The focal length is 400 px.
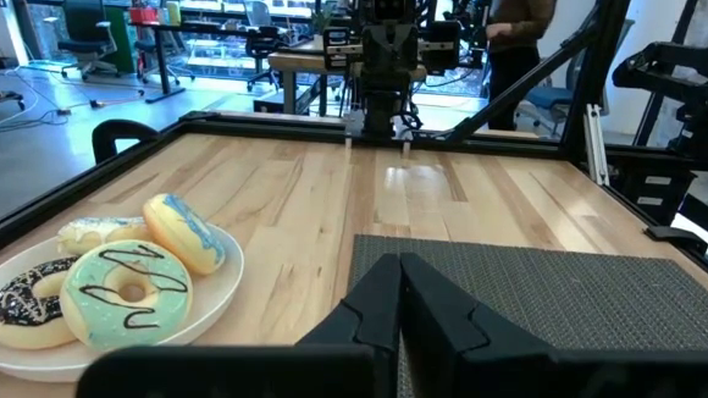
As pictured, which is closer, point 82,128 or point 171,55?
point 82,128

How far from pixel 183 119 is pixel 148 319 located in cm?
58.8

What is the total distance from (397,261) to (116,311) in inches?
9.34

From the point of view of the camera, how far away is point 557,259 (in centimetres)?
41.6

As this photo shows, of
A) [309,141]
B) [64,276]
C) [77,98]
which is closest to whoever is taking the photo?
[64,276]

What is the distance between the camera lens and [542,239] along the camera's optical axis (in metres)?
0.45

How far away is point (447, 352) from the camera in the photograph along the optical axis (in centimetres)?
6.2

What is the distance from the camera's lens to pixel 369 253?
1.349 ft

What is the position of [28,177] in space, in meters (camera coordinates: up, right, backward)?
(0.141, -2.159, -2.663)

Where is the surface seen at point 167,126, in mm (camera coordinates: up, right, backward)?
(132, -338, -728)

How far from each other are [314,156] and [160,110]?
3.53 meters

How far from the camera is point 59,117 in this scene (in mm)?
3883

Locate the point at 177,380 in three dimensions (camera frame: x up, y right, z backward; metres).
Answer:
(-0.016, -0.016, -0.035)

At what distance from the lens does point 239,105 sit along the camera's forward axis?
3613 mm

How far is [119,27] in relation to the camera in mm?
4175

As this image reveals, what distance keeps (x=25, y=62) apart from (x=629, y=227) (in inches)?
219.96

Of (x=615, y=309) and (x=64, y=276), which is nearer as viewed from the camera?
(x=64, y=276)

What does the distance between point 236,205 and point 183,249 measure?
0.18 meters

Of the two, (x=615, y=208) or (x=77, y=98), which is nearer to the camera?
(x=615, y=208)

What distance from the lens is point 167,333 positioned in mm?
278

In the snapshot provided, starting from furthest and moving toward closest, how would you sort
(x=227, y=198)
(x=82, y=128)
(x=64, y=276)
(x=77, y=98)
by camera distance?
(x=77, y=98) > (x=82, y=128) > (x=227, y=198) > (x=64, y=276)

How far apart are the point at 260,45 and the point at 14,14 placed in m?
2.81

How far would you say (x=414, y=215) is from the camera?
0.49 m
